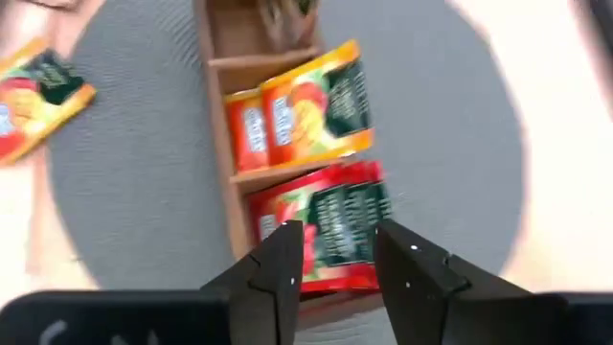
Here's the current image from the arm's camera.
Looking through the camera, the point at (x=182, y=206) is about 8.4 inches away.
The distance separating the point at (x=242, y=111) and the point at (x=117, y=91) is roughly 4.1 inches.
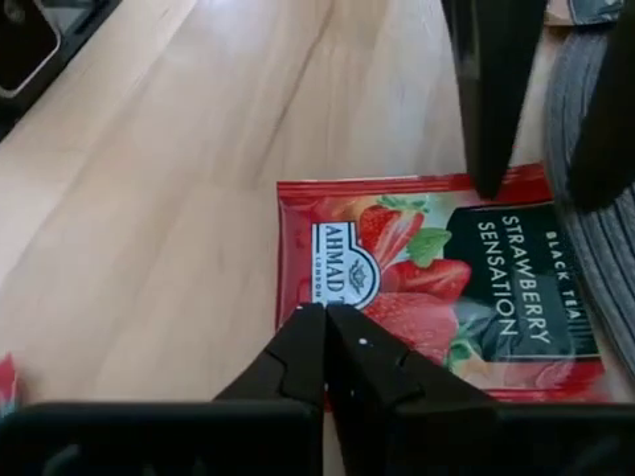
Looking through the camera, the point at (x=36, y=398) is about 4.8 inches away.
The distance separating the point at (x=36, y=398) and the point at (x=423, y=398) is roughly 4.7 inches.
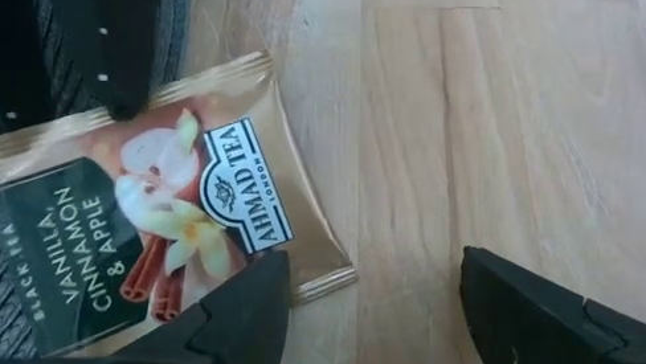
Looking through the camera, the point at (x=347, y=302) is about 4.5 inches away.
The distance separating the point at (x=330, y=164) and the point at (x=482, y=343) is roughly 2.4 inches.
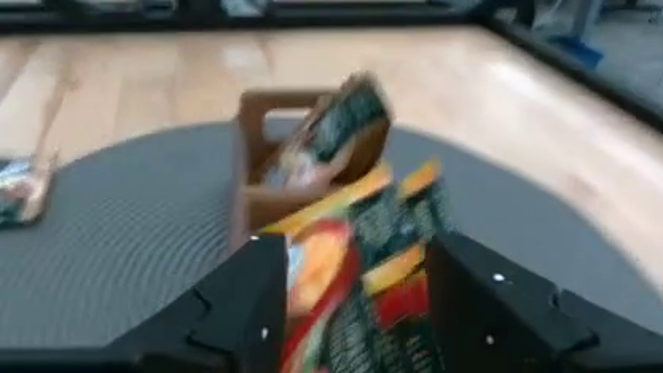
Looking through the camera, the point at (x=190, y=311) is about 2.7 inches away.
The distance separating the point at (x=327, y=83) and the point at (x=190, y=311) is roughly 16.7 inches.
